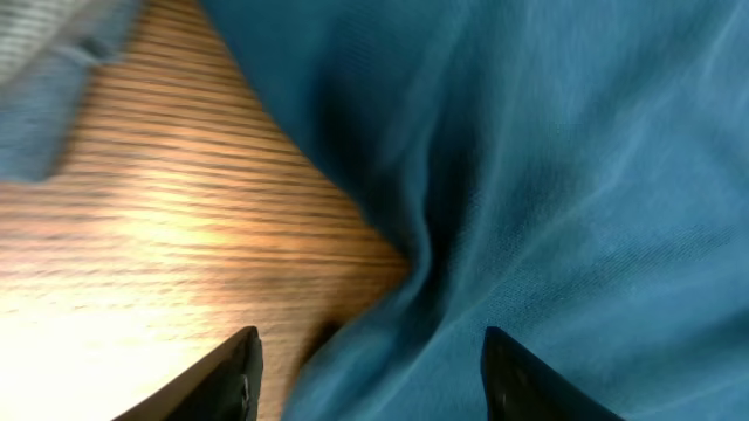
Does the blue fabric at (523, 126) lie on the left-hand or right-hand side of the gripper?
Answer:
right
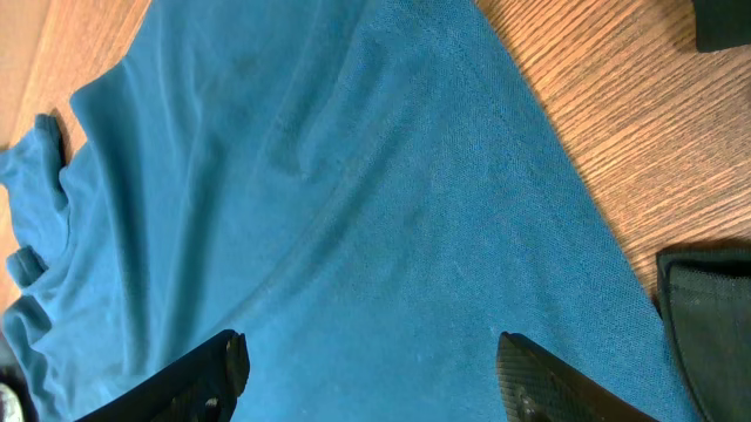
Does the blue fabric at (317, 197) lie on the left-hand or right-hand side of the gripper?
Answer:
left
